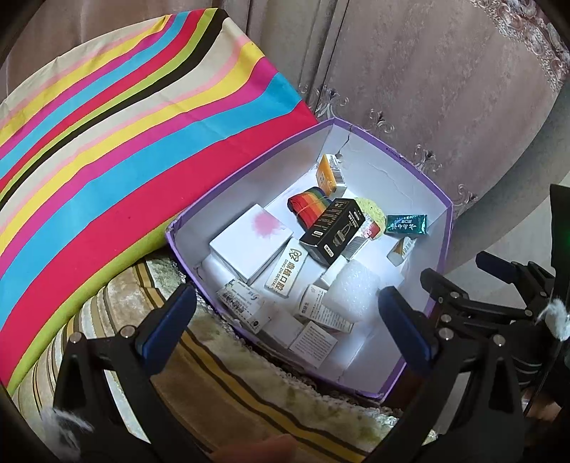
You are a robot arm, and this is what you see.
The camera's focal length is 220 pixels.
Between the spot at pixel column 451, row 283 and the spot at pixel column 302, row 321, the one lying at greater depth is the spot at pixel column 302, row 321.
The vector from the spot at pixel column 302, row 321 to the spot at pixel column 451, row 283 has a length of 15.8 cm.
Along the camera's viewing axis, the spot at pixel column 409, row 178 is 30.5 cm out.
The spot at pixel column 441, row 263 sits 21.0 cm from the camera.
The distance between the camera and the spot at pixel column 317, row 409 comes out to 9.1 cm.
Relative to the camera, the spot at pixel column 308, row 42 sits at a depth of 69.0 cm.
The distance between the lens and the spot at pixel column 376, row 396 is 11.8 cm.
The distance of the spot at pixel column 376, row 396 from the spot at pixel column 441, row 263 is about 17.0 cm.
